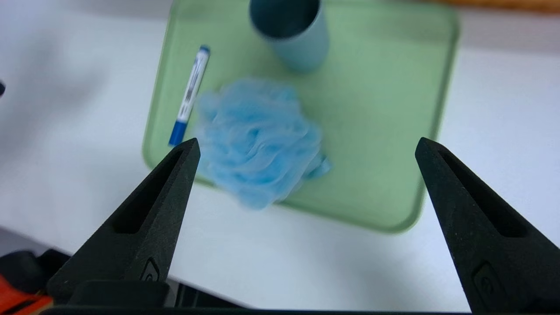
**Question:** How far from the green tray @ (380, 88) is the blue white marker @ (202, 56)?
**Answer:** They're about 23.8 cm apart.

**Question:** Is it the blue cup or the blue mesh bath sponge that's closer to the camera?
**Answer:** The blue mesh bath sponge is closest.

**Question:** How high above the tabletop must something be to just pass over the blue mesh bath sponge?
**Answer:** Its top is 11.0 cm up.

